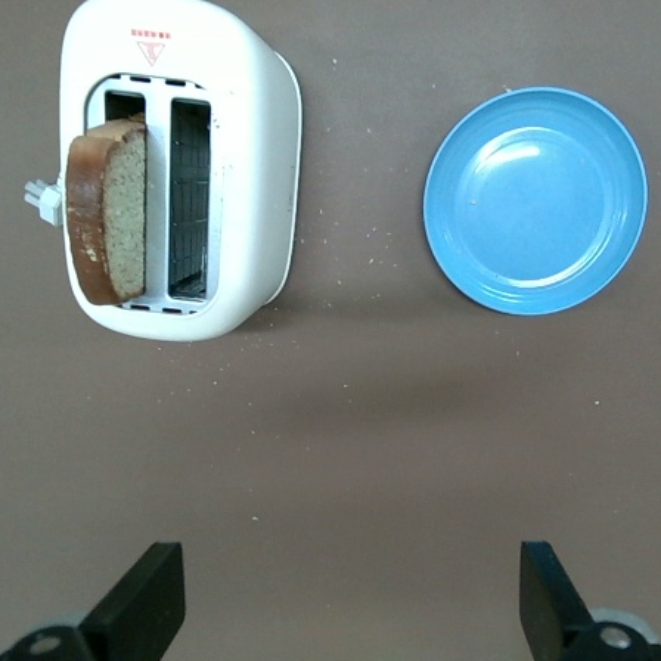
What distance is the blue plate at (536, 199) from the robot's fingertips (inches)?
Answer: 17 inches in a straight line.
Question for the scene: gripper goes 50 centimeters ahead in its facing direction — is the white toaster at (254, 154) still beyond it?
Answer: Nope.
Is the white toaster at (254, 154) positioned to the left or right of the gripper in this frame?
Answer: Left for the white toaster at (254, 154).
